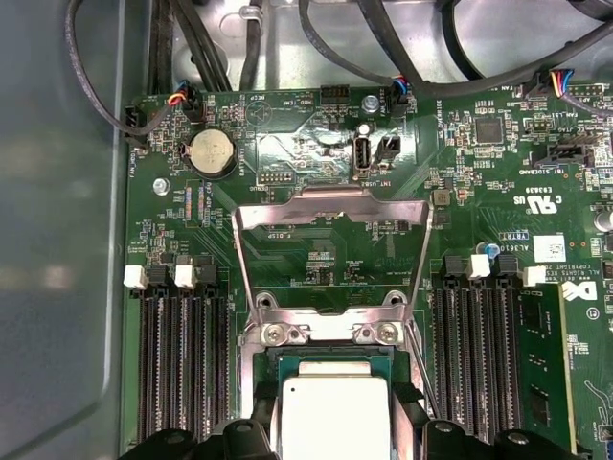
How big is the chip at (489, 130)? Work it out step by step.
Physical size ≈ 1.2 cm
Edges: (475, 130), (502, 130)
Size in pixels = 502 - 475 = 27 px
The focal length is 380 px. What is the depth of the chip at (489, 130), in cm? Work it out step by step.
Depth = focal length * physical size / size in pixels = 380 * 1.2 / 27 = 16.9 cm
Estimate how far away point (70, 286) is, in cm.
13.6
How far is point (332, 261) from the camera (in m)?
0.164
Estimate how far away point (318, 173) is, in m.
0.168
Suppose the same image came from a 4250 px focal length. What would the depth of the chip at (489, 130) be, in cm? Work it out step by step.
Depth = focal length * physical size / size in pixels = 4250 * 1.2 / 27 = 188.9 cm
